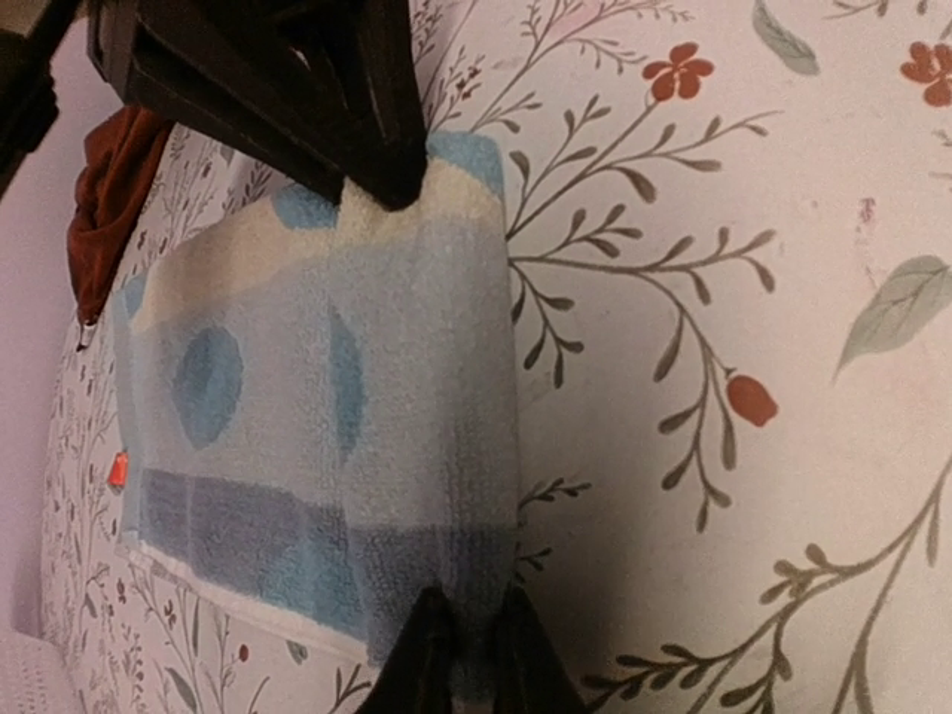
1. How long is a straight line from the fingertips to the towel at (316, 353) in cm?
~7.2 centimeters
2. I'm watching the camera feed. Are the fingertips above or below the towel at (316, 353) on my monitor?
below
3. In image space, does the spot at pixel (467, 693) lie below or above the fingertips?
below
